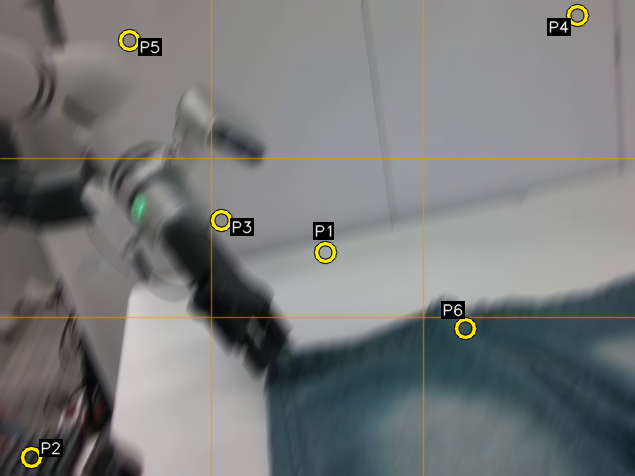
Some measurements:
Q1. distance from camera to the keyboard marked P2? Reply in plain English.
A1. About 18.2 inches.

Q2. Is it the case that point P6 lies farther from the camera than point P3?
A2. no

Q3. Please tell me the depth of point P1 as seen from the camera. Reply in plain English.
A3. 33.9 inches from the camera.

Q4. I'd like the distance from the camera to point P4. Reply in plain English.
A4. Roughly 35.8 inches from the viewpoint.

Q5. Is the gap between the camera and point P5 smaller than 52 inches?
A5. yes

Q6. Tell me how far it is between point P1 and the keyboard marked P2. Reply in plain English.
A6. Around 18.9 inches, point to point.

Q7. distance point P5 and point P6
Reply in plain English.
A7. approx 23.3 inches

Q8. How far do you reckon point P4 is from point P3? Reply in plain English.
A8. approx 24.2 inches

